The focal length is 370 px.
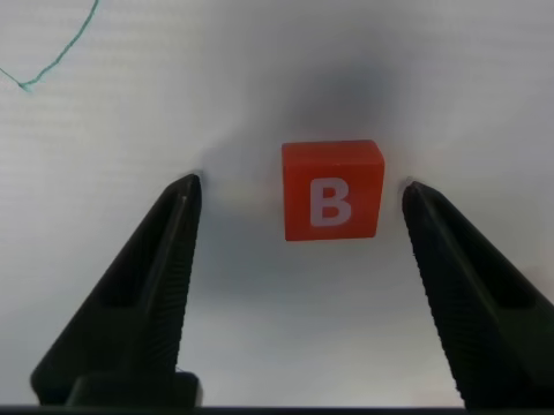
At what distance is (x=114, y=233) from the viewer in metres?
0.139

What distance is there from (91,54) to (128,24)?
0.014m

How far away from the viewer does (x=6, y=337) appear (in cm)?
17.0

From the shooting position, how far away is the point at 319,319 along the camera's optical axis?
17.0 centimetres

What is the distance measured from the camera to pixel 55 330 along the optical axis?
169mm

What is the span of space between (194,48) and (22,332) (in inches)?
6.06

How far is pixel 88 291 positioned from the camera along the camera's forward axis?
6.12 inches

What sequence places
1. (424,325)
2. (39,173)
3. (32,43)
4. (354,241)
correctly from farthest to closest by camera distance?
(424,325), (354,241), (39,173), (32,43)

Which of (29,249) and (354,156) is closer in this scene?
(354,156)

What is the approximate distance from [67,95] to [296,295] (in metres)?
0.113

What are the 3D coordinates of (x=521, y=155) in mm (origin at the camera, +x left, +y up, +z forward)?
(-82, 18, 126)

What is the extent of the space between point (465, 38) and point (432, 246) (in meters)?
0.059

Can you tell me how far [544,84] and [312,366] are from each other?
154 mm

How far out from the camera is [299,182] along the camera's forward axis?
0.111 meters

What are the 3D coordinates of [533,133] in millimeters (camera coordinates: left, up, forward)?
(-84, 24, 122)

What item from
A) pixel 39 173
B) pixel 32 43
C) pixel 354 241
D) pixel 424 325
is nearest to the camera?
pixel 32 43

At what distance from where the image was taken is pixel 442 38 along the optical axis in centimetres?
10.5

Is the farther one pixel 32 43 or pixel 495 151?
pixel 495 151

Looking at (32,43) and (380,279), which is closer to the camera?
(32,43)

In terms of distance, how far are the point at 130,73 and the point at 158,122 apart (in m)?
0.016

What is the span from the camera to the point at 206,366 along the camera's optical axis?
0.615ft

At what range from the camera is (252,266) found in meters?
0.151

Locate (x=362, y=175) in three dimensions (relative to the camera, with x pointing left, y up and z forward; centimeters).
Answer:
(-2.5, 0.9, 10.9)
